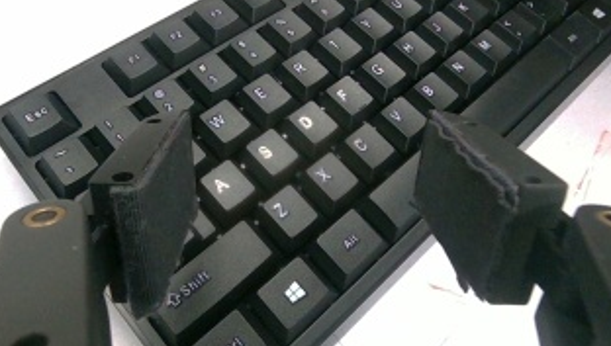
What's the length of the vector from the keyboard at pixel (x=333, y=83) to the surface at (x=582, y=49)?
0.111 m or so.

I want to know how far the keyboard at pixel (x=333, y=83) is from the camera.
That's 0.163 m.

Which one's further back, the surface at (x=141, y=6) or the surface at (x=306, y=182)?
Looks like the surface at (x=141, y=6).

